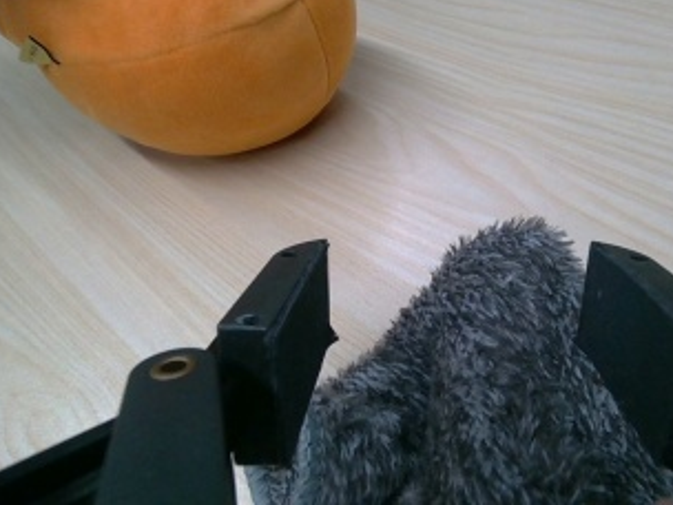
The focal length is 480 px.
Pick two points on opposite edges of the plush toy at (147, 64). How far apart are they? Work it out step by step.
True span ≈ 12.3 cm
Edges: (34, 64), (348, 64)
Span in the image = 348 - 34 = 314 px
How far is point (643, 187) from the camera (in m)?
0.192
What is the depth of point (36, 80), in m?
0.307
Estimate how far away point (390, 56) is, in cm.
27.4
